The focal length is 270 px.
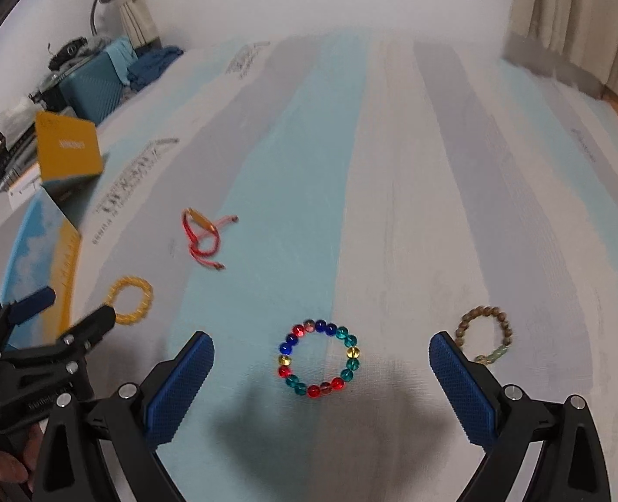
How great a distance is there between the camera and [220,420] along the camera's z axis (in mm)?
177

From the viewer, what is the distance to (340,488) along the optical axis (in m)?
0.14

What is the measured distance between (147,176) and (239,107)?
0.24m

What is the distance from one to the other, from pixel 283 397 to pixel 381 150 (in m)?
0.34

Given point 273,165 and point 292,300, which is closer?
point 292,300

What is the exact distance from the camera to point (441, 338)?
0.322 ft

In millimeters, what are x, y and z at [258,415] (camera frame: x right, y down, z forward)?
(-41, 128, 178)

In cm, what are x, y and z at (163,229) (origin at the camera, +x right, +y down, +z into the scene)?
(-18.4, -2.9, 30.3)

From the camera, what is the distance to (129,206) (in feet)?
1.12

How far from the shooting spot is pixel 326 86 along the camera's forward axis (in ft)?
1.69

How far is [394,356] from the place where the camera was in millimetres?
194

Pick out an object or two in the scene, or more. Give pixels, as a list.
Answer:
- multicolored bead bracelet [319,358]

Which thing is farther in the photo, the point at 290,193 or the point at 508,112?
the point at 508,112

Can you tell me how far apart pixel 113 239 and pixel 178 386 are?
0.33 meters

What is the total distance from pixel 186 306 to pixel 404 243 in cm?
22.5

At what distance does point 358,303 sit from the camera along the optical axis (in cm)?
22.5

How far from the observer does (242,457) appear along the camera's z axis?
15.8 cm
